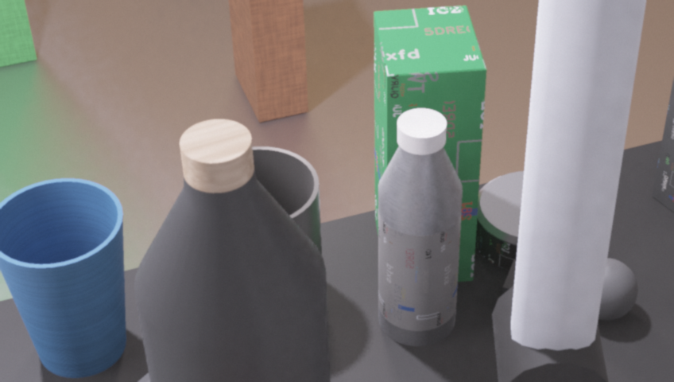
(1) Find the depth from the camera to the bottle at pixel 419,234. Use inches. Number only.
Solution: 30.6
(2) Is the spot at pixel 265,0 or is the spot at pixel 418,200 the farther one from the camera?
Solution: spot at pixel 265,0
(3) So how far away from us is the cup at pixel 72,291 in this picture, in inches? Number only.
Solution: 30.2
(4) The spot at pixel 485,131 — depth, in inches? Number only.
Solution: 98.3
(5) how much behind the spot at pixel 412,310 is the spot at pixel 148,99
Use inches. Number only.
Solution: 70.5
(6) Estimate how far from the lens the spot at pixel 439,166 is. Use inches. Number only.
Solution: 30.0
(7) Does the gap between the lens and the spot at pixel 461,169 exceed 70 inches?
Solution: No.
